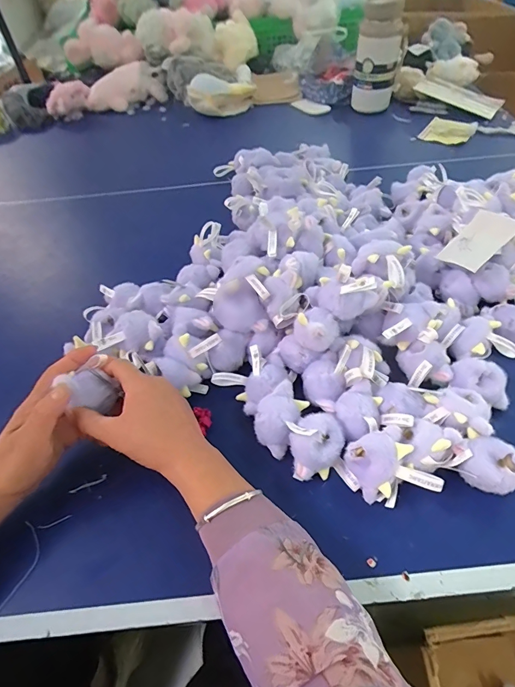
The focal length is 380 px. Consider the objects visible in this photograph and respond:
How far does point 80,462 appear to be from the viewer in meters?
0.408

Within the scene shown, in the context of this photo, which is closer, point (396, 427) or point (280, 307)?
point (396, 427)

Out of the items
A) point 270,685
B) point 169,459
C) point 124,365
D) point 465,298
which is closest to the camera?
point 270,685

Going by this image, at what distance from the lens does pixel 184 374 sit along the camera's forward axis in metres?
0.452

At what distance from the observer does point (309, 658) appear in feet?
0.783

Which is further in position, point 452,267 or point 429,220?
point 429,220

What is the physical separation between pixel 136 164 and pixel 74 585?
1146 mm

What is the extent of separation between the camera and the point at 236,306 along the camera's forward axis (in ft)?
1.534

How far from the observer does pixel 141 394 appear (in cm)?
35.3

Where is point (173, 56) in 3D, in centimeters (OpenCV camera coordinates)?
(-22.3, -76.3, 107.9)

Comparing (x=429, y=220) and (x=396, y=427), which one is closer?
(x=396, y=427)

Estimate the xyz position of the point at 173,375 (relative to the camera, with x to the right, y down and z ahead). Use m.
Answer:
(-0.099, 0.040, 0.443)

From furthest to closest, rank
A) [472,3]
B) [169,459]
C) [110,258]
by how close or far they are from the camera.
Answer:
[472,3] > [110,258] > [169,459]

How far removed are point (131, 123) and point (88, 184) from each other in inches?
8.43

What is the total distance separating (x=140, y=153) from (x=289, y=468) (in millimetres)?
1096

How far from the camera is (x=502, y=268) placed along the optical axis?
0.491 metres

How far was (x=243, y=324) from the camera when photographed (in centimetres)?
46.5

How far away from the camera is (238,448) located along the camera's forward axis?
1.354 feet

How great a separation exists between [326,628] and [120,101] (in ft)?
4.126

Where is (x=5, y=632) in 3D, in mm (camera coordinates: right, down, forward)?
(-219, 251, 312)

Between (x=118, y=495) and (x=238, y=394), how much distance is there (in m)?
0.168

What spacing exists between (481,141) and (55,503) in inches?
40.99

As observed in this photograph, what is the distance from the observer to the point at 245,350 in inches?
18.69
